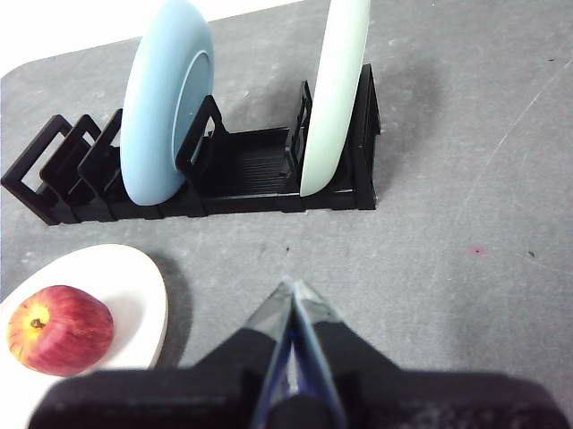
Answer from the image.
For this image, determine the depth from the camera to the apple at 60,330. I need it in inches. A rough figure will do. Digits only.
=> 12
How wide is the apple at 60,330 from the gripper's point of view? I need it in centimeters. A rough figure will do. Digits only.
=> 8
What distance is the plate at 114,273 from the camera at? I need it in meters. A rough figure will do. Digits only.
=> 0.41
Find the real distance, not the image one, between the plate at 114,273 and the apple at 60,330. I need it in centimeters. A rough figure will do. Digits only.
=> 10
